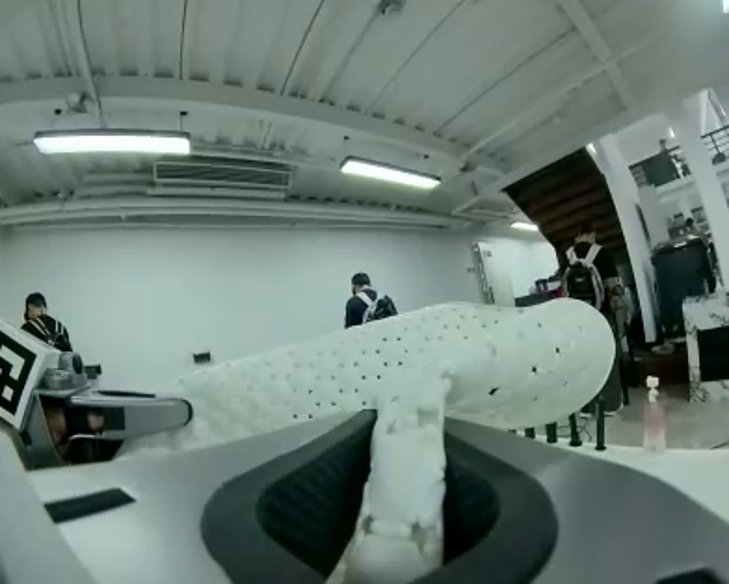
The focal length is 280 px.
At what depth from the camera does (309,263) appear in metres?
3.35

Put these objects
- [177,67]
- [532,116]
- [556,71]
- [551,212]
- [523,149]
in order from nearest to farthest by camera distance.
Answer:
[177,67]
[556,71]
[532,116]
[523,149]
[551,212]

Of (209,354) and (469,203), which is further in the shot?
(469,203)

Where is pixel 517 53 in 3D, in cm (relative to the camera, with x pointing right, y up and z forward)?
(109.4, 175.2, 146.9)

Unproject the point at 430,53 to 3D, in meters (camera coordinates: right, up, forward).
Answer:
(0.423, 1.638, 1.515)

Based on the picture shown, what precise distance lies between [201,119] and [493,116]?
2568 millimetres

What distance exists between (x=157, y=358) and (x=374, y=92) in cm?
304.8

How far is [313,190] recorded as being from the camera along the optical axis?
325.3cm

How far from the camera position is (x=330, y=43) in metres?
1.39

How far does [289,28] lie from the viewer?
1.24m

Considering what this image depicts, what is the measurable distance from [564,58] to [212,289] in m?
3.83

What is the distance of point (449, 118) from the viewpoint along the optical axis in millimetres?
2251

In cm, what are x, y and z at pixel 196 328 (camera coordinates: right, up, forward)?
(-169.1, -37.5, 263.2)

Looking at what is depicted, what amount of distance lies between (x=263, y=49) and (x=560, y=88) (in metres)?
2.21

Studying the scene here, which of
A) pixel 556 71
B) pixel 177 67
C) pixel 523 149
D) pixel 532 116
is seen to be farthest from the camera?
pixel 523 149

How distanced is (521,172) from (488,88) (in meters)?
1.39

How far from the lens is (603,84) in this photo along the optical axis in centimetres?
165.5

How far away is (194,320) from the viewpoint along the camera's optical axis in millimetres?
2635

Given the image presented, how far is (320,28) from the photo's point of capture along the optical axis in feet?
4.17

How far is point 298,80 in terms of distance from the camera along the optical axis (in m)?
1.66

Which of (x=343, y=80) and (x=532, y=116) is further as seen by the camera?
(x=532, y=116)

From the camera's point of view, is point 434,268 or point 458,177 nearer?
point 458,177

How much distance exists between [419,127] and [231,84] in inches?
65.17
